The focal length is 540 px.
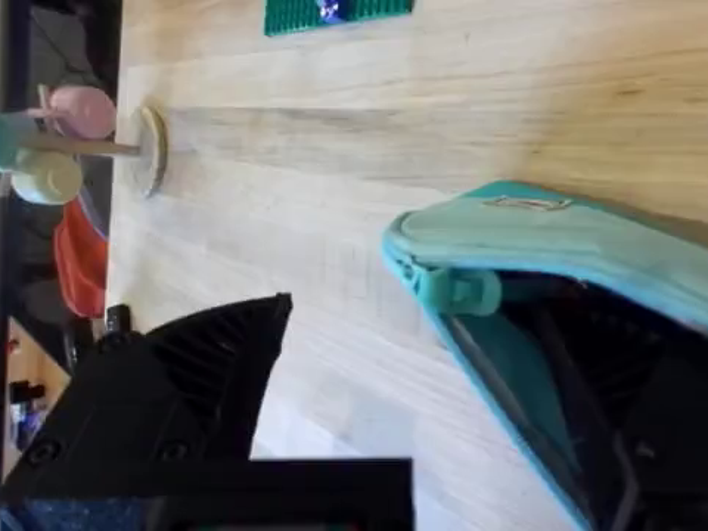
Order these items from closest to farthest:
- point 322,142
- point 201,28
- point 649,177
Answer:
point 649,177, point 322,142, point 201,28

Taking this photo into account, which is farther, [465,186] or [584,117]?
[465,186]

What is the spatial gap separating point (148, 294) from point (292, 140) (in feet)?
0.99

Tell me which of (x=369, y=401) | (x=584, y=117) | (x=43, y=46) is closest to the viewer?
(x=584, y=117)

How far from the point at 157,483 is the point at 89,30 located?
8.505 ft

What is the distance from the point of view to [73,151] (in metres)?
0.58

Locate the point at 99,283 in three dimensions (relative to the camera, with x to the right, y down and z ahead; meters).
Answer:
(-0.430, 0.031, 0.967)

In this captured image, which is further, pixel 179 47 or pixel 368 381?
pixel 179 47

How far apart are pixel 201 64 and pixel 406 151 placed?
0.953 feet

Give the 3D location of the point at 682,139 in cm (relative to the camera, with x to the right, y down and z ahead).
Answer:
(13.8, -5.3, 21.4)

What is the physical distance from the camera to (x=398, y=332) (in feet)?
1.11

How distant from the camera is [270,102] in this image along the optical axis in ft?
1.45

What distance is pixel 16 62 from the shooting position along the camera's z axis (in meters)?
1.79

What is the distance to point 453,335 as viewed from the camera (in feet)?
0.60

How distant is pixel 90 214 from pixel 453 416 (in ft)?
2.63

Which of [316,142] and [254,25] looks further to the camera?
[254,25]

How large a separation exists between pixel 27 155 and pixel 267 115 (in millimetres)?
263

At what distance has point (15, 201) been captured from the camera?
72.89 inches

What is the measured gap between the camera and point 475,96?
0.959ft

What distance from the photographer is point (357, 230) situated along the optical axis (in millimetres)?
367

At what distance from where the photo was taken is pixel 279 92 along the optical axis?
43.1 centimetres

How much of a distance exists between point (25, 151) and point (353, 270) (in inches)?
14.76

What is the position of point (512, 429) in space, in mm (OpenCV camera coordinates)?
(53, 55, 176)
